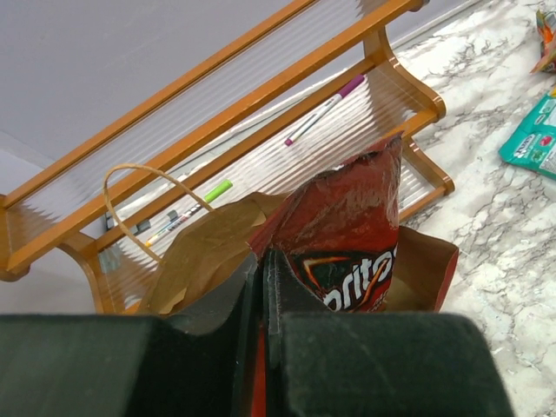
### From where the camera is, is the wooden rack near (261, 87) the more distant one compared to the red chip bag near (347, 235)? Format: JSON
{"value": true}

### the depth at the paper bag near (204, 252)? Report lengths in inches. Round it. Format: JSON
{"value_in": 13}

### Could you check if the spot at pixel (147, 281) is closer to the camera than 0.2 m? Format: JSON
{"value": false}

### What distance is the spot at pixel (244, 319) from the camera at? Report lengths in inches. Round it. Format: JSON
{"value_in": 4}

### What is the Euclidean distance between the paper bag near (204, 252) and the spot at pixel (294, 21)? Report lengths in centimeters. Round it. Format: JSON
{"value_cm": 26}

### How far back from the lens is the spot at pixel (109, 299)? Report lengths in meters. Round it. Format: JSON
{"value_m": 0.43}

